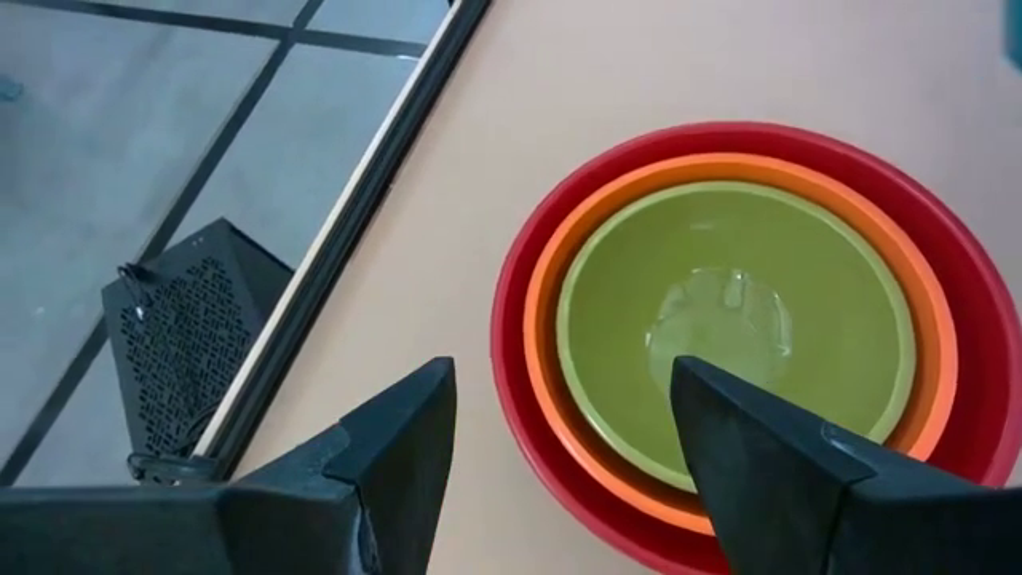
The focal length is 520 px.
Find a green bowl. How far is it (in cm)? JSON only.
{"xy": [725, 273], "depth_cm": 35.1}
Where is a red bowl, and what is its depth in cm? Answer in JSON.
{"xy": [981, 441], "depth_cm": 24.3}
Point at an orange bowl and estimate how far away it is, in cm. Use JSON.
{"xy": [658, 500], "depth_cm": 25.4}
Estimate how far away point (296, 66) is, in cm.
200.2
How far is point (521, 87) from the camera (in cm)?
53.3
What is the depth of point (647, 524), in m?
0.253
